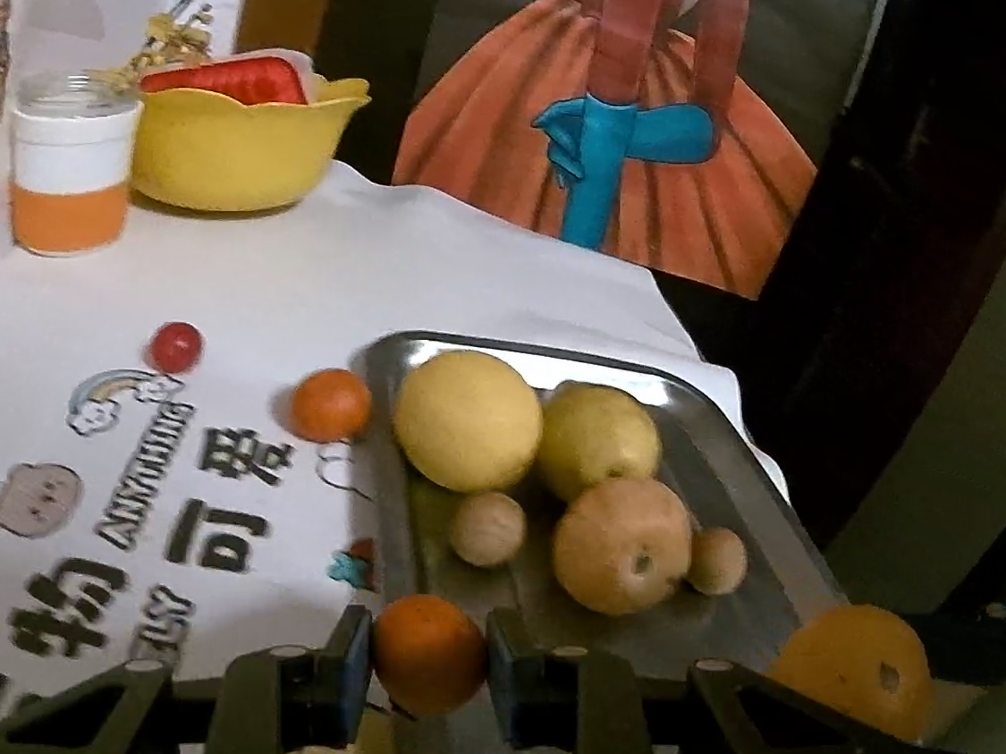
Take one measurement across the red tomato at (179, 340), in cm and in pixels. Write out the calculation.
Real size ≈ 2.4 cm
Opposite edges: (163, 372), (188, 323)
Size in pixels = √((188 − 163)² + (372 − 323)²) = 55 px
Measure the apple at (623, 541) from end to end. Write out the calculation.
Real size ≈ 4.8 cm
Opposite edges: (623, 478), (623, 616)
Size in pixels = 616 − 478 = 138 px
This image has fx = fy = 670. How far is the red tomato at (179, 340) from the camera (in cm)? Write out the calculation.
Depth = focal length × real size / size in pixels = 670 × 2.4 / 55 = 29.2 cm
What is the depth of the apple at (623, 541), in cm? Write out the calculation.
Depth = focal length × real size / size in pixels = 670 × 4.8 / 138 = 23.3 cm
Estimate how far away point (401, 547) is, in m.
0.220
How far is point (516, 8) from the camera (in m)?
0.661
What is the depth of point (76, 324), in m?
0.300
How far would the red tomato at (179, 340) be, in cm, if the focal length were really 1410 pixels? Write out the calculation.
Depth = focal length × real size / size in pixels = 1410 × 2.4 / 55 = 61.5 cm
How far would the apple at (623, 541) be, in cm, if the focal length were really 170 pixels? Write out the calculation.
Depth = focal length × real size / size in pixels = 170 × 4.8 / 138 = 5.9 cm
